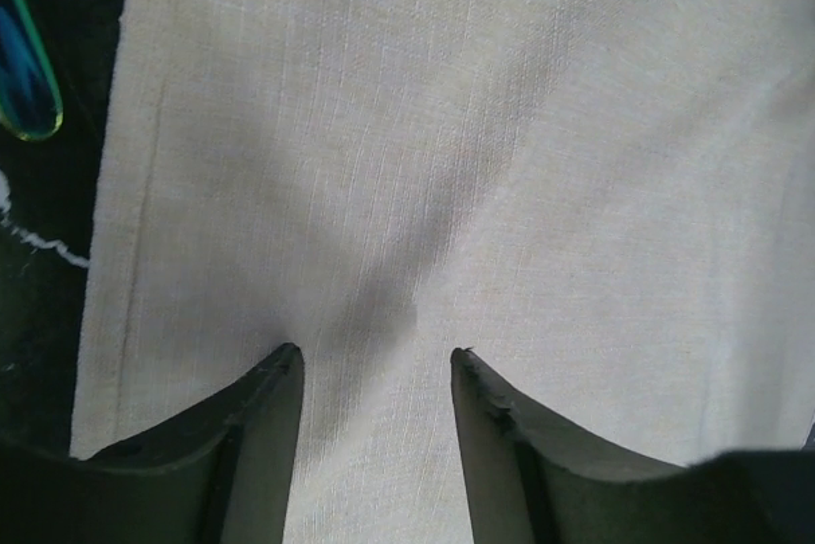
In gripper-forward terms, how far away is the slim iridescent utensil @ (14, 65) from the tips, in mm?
16 mm
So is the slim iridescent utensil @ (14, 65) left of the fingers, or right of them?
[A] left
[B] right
A
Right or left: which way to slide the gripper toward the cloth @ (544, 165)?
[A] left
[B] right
B
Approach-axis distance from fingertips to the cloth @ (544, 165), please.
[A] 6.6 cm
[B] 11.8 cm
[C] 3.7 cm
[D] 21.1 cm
A
